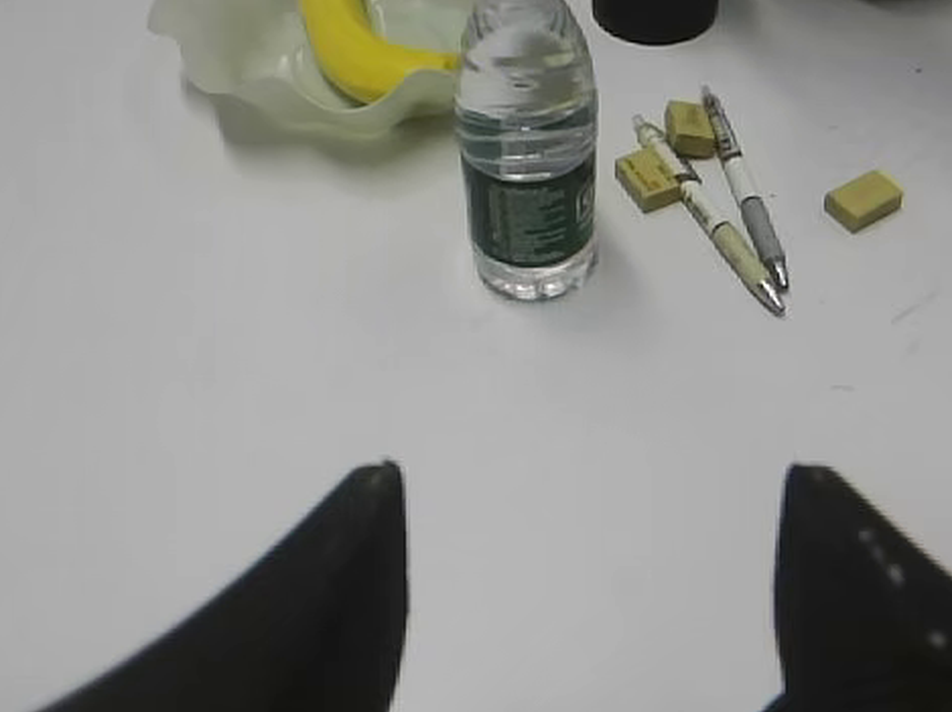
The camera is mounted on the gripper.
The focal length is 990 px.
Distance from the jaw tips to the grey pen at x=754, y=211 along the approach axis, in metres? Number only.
0.363
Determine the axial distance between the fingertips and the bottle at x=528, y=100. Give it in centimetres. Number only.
27.1
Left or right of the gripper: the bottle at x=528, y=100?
left
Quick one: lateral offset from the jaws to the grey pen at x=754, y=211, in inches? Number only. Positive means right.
3.4
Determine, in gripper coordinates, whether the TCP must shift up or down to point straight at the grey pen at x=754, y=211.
down
